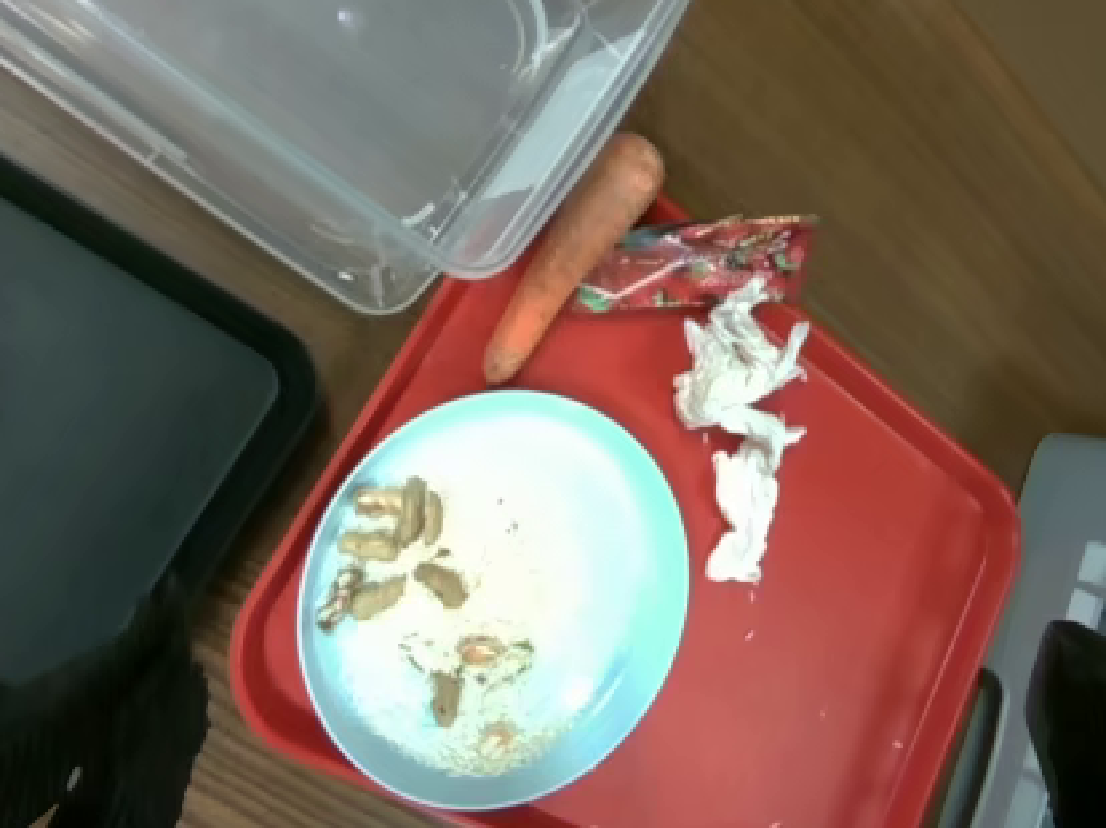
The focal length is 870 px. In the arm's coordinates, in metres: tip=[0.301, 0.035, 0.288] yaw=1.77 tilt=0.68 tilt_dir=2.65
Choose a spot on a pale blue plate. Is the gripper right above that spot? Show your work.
Pale blue plate: pixel (492, 428)
Where the gripper would land: (284, 471)
Error right in the image ~ 0.089 m
Error up in the image ~ 0.018 m
Image right, in the arm's axes = (cos(yaw), sin(yaw)) = (cos(1.77), sin(1.77)) = (-0.198, 0.980)
Image up, in the arm's axes = (-sin(yaw), cos(yaw)) = (-0.980, -0.198)
Move = error right * image right + error up * image up = 0.089 * (-0.198, 0.980) + 0.018 * (-0.980, -0.198) = (-0.035, 0.084) m
Goal = tip + move = (0.301, 0.035) + (-0.035, 0.084) = (0.266, 0.119) m
Distance to move = sqrt((-0.035)**2 + 0.084**2) = 0.091 m
Lined up (within 0.02 m)? 0.091 >= 0.02, so no
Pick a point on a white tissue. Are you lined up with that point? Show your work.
White tissue: pixel (741, 367)
Where the gripper would land: (284, 471)
Error right in the image ~ 0.220 m
Error up in the image ~ 0.049 m
Image right, in the arm's axes = (cos(yaw), sin(yaw)) = (cos(1.77), sin(1.77)) = (-0.198, 0.980)
Image up, in the arm's axes = (-sin(yaw), cos(yaw)) = (-0.980, -0.198)
Move = error right * image right + error up * image up = 0.220 * (-0.198, 0.980) + 0.049 * (-0.980, -0.198) = (-0.092, 0.206) m
Goal = tip + move = (0.301, 0.035) + (-0.092, 0.206) = (0.209, 0.241) m
Distance to move = sqrt((-0.092)**2 + 0.206**2) = 0.226 m
Lined up (within 0.02 m)? 0.226 >= 0.02, so no
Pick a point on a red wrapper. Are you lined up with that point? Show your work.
Red wrapper: pixel (677, 265)
Where the gripper would land: (284, 471)
Error right in the image ~ 0.182 m
Error up in the image ~ 0.099 m
Image right, in the arm's axes = (cos(yaw), sin(yaw)) = (cos(1.77), sin(1.77)) = (-0.198, 0.980)
Image up, in the arm's axes = (-sin(yaw), cos(yaw)) = (-0.980, -0.198)
Move = error right * image right + error up * image up = 0.182 * (-0.198, 0.980) + 0.099 * (-0.980, -0.198) = (-0.133, 0.159) m
Goal = tip + move = (0.301, 0.035) + (-0.133, 0.159) = (0.168, 0.194) m
Distance to move = sqrt((-0.133)**2 + 0.159**2) = 0.207 m
Lined up (within 0.02 m)? 0.207 >= 0.02, so no
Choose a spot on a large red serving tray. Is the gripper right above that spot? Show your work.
Large red serving tray: pixel (789, 743)
Where the gripper would land: (284, 471)
Error right in the image ~ 0.270 m
Error up in the image ~ -0.159 m
Image right, in the arm's axes = (cos(yaw), sin(yaw)) = (cos(1.77), sin(1.77)) = (-0.198, 0.980)
Image up, in the arm's axes = (-sin(yaw), cos(yaw)) = (-0.980, -0.198)
Move = error right * image right + error up * image up = 0.270 * (-0.198, 0.980) + (-0.159) * (-0.980, -0.198) = (0.102, 0.296) m
Goal = tip + move = (0.301, 0.035) + (0.102, 0.296) = (0.403, 0.331) m
Distance to move = sqrt(0.102**2 + 0.296**2) = 0.313 m
Lined up (within 0.02 m)? 0.313 >= 0.02, so no
